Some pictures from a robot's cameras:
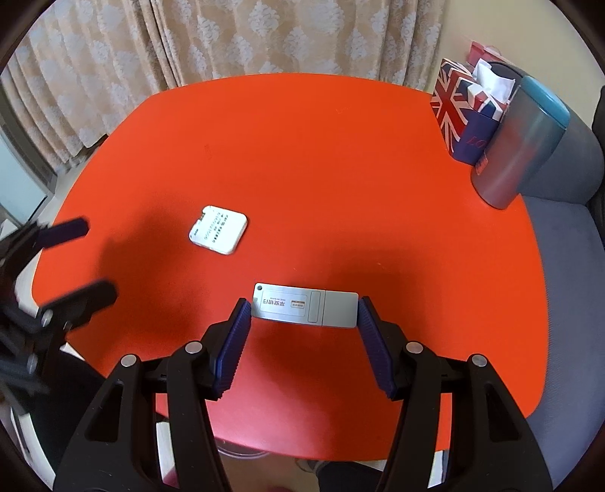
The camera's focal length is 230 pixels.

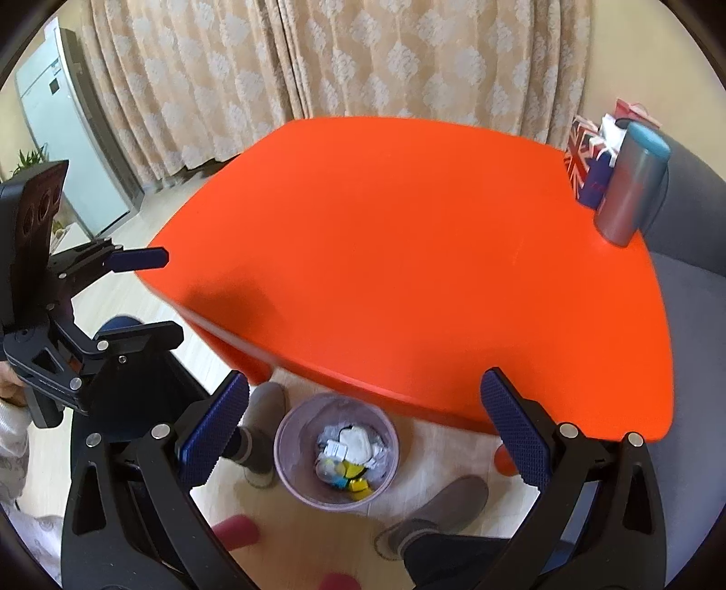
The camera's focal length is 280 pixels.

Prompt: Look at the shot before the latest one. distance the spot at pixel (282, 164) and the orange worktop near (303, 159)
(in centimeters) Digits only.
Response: 2.3

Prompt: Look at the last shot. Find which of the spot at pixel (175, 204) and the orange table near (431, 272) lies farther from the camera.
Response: spot at pixel (175, 204)

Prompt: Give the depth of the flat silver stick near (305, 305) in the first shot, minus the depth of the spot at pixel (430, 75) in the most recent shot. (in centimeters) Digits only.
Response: -76.5

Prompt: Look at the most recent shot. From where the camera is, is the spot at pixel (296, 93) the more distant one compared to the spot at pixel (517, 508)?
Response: Yep.

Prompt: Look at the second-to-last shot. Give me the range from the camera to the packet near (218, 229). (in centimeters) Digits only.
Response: 19.5

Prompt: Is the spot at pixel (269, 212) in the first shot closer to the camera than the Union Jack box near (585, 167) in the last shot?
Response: Yep.

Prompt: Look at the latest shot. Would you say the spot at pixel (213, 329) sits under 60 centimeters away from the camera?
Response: Yep.

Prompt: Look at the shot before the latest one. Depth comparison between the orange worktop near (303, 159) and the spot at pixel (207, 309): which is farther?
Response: orange worktop near (303, 159)

